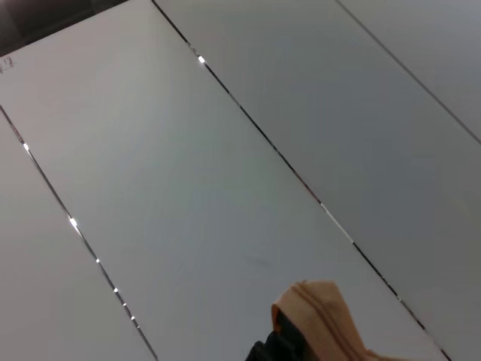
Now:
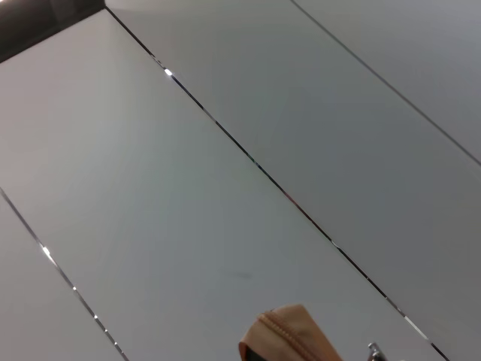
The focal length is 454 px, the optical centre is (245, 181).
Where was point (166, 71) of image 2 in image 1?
[199, 58]
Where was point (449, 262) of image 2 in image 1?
[466, 270]
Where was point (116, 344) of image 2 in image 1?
[135, 321]
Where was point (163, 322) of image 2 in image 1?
[179, 302]
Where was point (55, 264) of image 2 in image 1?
[80, 234]
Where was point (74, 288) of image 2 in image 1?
[98, 260]
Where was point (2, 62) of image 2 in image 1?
[44, 38]
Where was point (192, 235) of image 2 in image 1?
[213, 221]
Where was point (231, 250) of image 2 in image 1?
[250, 239]
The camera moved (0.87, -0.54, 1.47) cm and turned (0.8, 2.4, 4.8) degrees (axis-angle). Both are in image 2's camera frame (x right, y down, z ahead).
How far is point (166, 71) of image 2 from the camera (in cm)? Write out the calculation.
Match in image 1: (199, 58)
Lens distortion: small
Corrected for the turn = (199, 58) rotated by (-0.8, -2.4, -4.8) degrees = (170, 69)
Parallax in x = 170 − 166 = 4 px, too small to triangulate
Depth ≈ 97.4 cm
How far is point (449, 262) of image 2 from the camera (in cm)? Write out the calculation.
Match in image 1: (466, 270)
Lens distortion: small
Corrected for the turn = (466, 270) rotated by (-0.8, -2.4, -4.8) degrees = (450, 257)
Parallax in y = 257 − 262 = -5 px, too small to triangulate
Depth ≈ 79.3 cm
